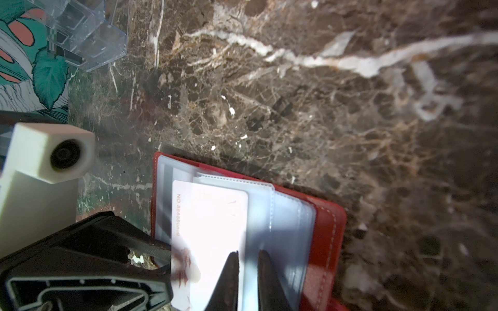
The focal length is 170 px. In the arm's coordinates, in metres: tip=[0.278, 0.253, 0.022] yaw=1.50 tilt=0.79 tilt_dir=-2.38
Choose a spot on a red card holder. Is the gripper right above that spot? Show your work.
Red card holder: at (317, 299)
Where the gripper would land: (248, 259)
Gap right in the image ≈ 0.035 m
Gap up in the image ≈ -0.009 m
Image right, in the arm's axes = (cos(yaw), sin(yaw)) = (cos(1.50), sin(1.50)) = (0.071, 0.997)
Image up, in the arm's axes = (-sin(yaw), cos(yaw)) = (-0.997, 0.071)
Move = gap right × image right + gap up × image up = 0.035 × (0.071, 0.997) + (-0.009) × (-0.997, 0.071) = (0.011, 0.034) m
Goal = tip + move = (0.278, 0.253) + (0.011, 0.034) = (0.289, 0.287) m
Distance to move = √(0.011² + 0.034²) = 0.036 m
Lined up (within 0.02 m)? 0.036 ≥ 0.02, so no
